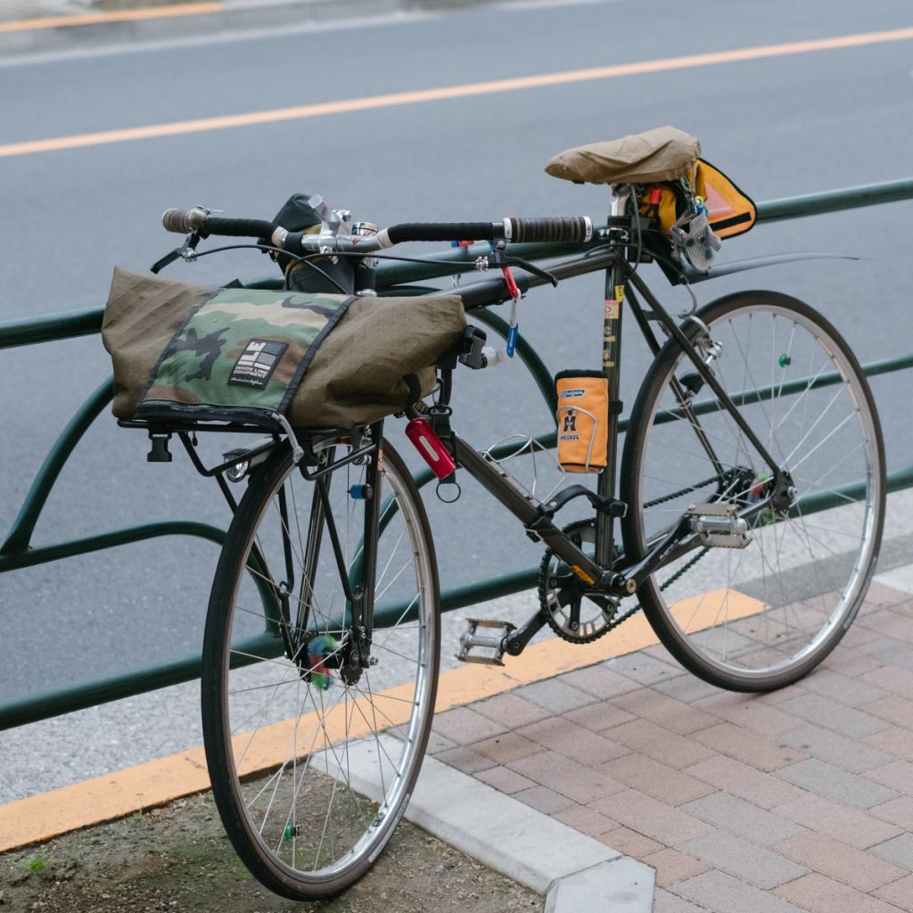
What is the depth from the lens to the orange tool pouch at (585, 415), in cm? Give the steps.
Edges: (582, 370), (583, 473)
Real size across the view ≈ 23.7 cm
Size in pixels = sqrt((583 - 582)^2 + (473 - 370)^2) = 103 px
Focal length ≈ 1580 px
Distance = focal length * real size / size in pixels = 1580 * 23.7 / 103 = 363.6 cm
